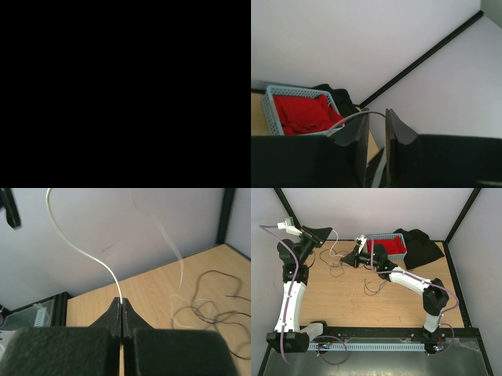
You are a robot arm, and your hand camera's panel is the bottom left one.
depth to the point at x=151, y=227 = 58.9 centimetres
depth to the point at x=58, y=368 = 2.8 centimetres
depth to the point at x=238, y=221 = 57.1 centimetres
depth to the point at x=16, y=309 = 71.8 centimetres
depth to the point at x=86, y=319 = 56.2 centimetres
